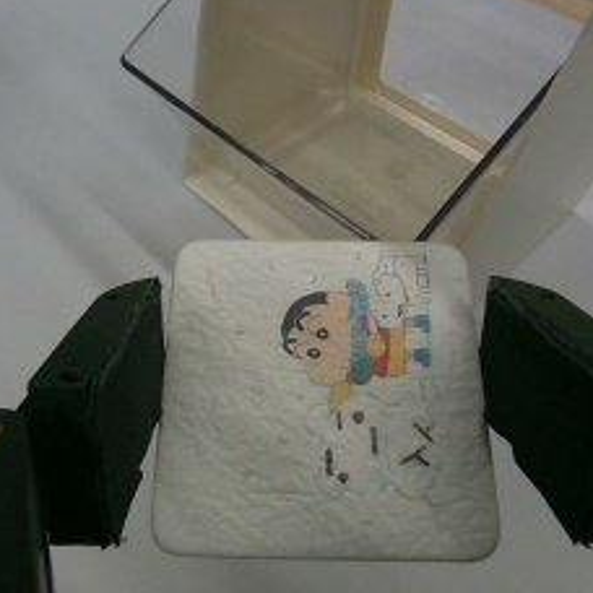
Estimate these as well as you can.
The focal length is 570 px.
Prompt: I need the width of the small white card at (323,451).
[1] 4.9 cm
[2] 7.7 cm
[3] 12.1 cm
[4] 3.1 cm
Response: 1

